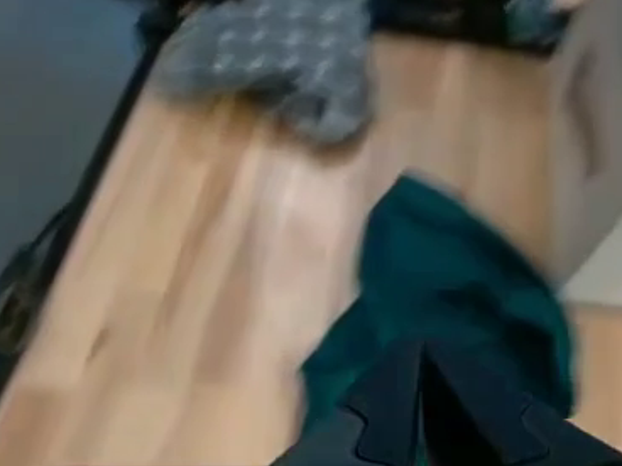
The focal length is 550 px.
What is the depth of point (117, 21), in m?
1.674
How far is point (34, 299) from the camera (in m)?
0.459
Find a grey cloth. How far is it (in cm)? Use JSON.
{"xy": [274, 44], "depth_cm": 54.9}
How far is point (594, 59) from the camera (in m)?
0.489
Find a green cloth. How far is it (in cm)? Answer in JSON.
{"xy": [455, 289], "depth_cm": 45.8}
